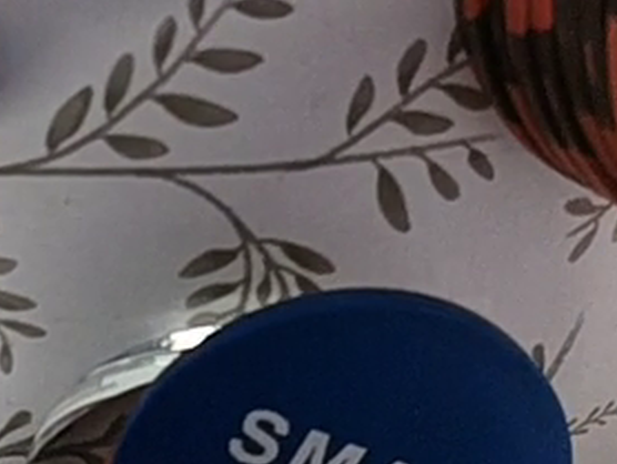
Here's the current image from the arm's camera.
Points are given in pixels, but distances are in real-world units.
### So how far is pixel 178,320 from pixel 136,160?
1.8 centimetres

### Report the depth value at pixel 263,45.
7.4 centimetres

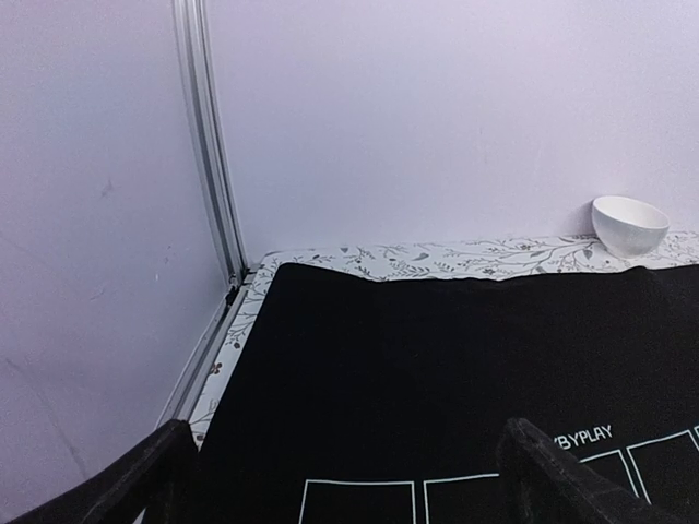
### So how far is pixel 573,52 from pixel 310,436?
53.1 centimetres

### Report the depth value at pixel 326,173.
48.0 centimetres

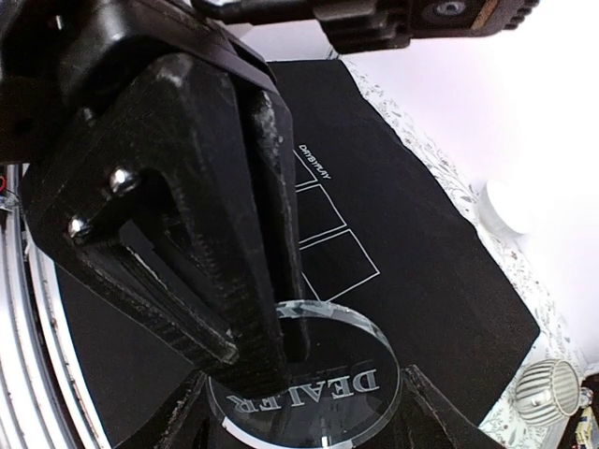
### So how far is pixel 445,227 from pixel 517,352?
23.8 centimetres

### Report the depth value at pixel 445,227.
48.5 centimetres

